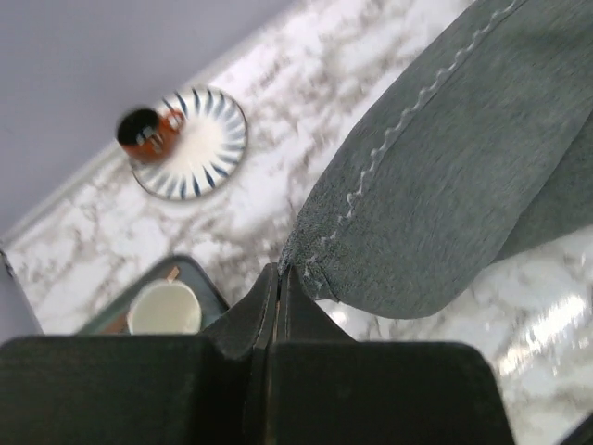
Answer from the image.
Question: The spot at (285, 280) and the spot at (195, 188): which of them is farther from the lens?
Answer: The spot at (195, 188)

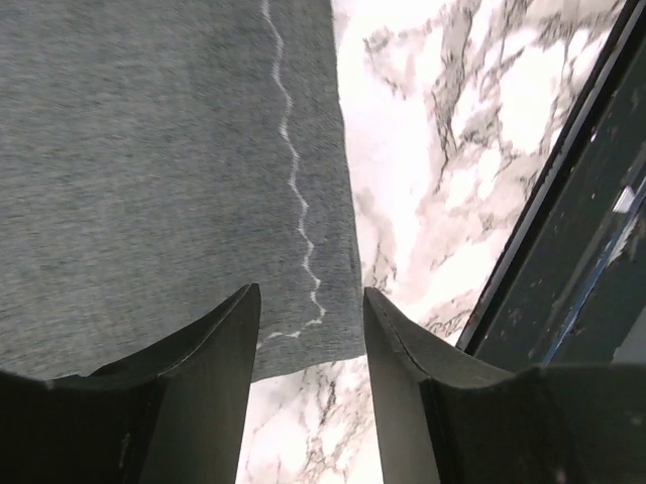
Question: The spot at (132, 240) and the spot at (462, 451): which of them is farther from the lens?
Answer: The spot at (132, 240)

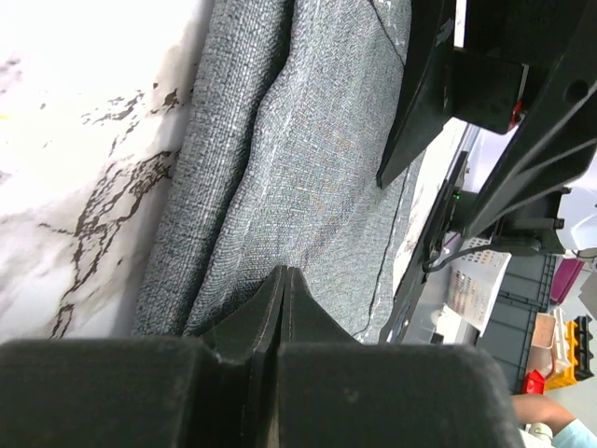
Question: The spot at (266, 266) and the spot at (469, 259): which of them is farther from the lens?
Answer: The spot at (469, 259)

